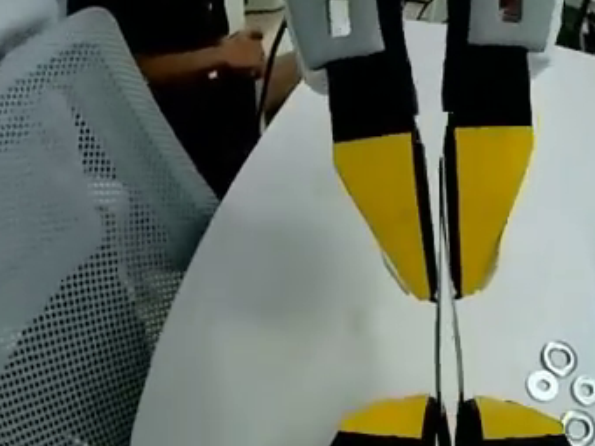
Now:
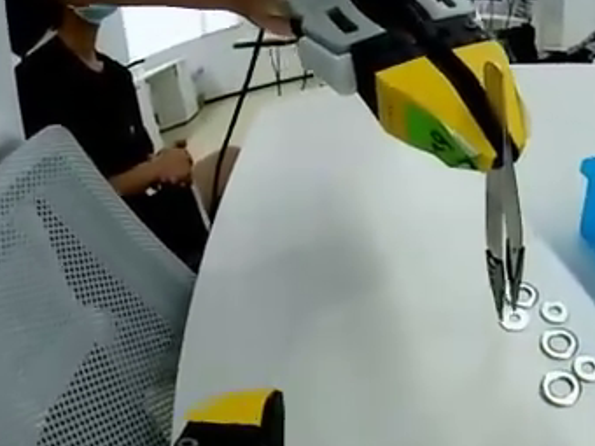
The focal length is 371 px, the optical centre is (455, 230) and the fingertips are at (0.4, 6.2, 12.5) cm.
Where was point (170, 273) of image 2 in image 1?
[190, 193]
